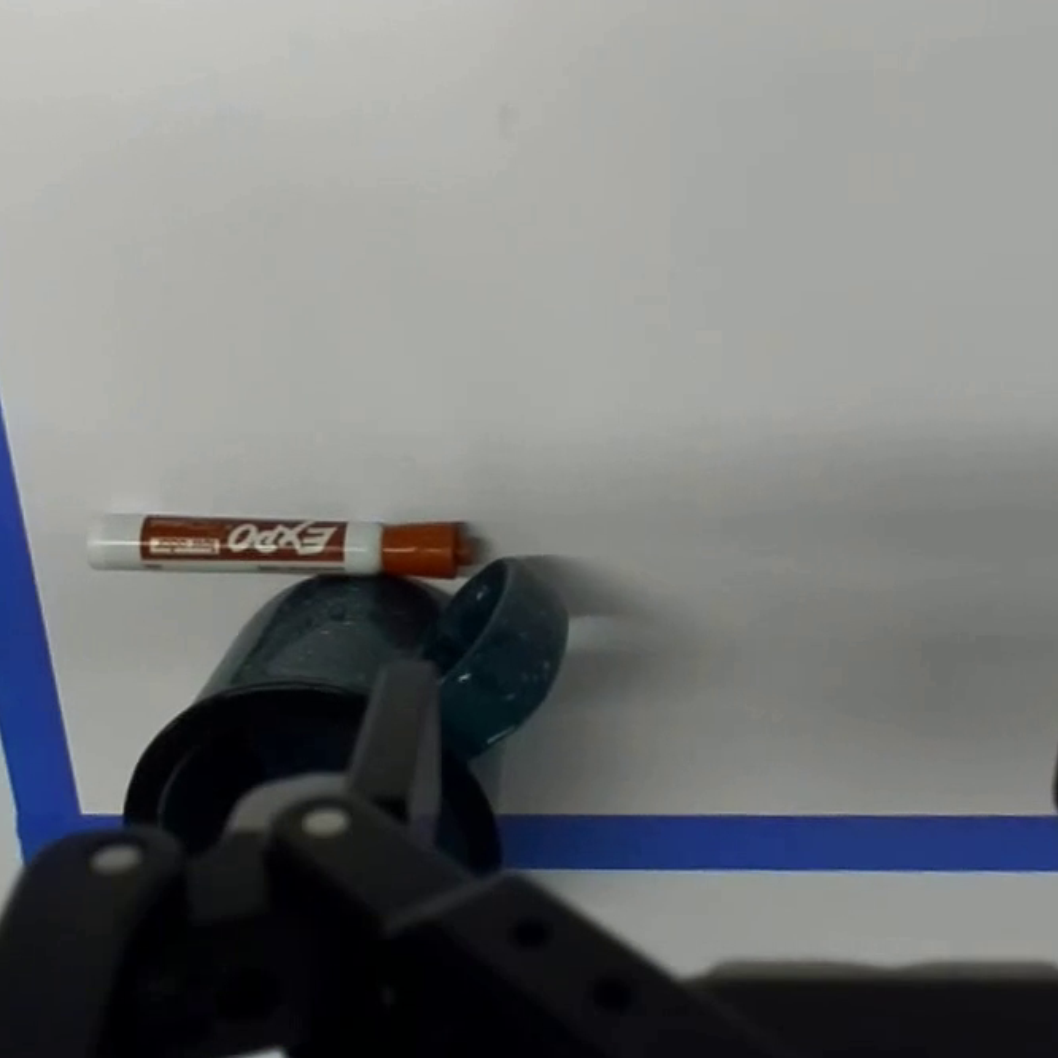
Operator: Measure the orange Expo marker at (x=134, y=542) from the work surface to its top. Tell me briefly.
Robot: Its top is 1.7 cm up.
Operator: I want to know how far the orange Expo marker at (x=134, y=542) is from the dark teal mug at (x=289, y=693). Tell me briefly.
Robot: Around 12.1 cm, point to point.
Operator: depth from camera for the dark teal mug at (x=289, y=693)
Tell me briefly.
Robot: Roughly 28.6 cm from the viewpoint.
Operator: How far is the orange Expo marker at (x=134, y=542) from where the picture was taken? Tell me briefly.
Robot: 37.7 cm from the camera.
